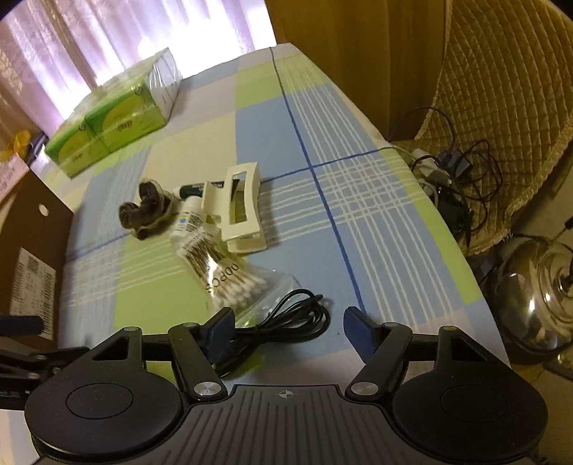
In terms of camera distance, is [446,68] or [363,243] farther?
[446,68]

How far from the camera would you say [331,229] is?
22.0 centimetres

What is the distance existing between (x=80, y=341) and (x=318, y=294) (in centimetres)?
25.9

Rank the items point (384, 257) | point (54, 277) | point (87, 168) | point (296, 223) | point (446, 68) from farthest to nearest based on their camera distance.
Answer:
point (446, 68)
point (87, 168)
point (54, 277)
point (296, 223)
point (384, 257)

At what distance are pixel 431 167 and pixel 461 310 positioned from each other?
0.456 metres

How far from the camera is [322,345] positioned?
0.174 metres

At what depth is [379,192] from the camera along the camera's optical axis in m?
0.229

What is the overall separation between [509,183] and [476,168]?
0.112 metres

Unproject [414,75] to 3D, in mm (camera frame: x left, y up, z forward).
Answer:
(-389, 521, 617)

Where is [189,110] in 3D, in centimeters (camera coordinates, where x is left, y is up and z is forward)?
(16.7, 24.1, 40.4)

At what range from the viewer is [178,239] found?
8.63 inches

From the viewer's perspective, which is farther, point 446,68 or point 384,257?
point 446,68

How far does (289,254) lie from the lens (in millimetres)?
217

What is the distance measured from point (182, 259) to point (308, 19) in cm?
61.8

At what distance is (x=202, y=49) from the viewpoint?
3.550 feet

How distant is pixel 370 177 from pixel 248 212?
12.0 centimetres

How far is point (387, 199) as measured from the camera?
0.222 meters

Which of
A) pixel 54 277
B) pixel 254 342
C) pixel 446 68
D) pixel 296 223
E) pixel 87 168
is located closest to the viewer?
pixel 254 342

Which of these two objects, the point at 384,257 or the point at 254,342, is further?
the point at 384,257

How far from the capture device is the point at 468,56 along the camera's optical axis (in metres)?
0.404

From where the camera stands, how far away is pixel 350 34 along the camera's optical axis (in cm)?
50.1

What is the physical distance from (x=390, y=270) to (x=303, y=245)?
7.2cm

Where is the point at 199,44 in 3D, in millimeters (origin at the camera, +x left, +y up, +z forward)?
(450, 1067, 1053)
